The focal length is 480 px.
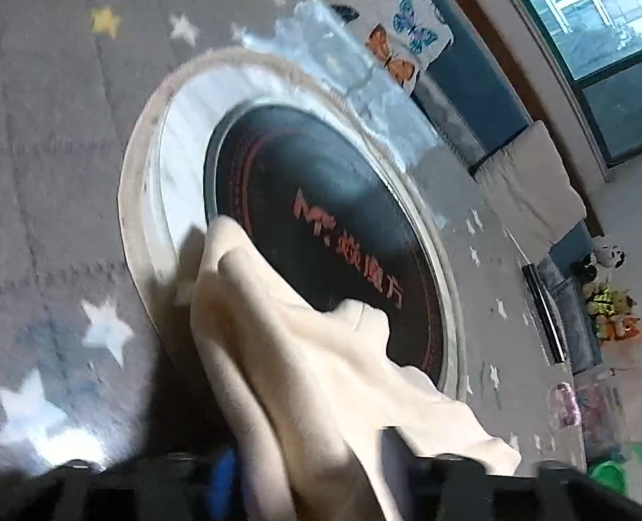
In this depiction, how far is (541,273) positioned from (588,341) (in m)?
0.457

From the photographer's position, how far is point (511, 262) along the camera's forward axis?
0.659 meters

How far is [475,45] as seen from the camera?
1.687 meters

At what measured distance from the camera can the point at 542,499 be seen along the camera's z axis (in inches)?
2.91

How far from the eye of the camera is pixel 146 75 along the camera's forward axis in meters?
0.226

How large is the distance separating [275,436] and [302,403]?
0.014 m

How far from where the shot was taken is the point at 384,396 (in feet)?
0.759

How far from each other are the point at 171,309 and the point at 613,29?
3058mm

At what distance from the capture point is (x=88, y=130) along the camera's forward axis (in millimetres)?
183

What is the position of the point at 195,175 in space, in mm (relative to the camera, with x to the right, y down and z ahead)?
(-62, -43, 230)

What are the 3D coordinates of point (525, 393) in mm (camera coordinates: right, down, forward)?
(233, 145, 494)

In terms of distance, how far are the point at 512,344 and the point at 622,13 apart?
107.46 inches

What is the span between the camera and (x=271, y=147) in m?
0.295

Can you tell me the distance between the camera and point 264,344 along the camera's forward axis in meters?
0.152

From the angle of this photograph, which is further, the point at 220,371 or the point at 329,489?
the point at 220,371

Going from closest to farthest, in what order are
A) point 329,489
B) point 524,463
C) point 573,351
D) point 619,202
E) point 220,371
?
1. point 329,489
2. point 220,371
3. point 524,463
4. point 573,351
5. point 619,202

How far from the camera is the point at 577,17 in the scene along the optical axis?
223.0 cm

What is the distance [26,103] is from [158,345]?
0.114 m

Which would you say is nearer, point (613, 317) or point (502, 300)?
point (502, 300)

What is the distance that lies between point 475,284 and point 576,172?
2.616 metres

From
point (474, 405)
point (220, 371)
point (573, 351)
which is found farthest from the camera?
point (573, 351)

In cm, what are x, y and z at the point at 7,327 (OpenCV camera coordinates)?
(-9.8, 1.8, 12.7)

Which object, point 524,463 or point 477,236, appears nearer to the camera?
point 524,463
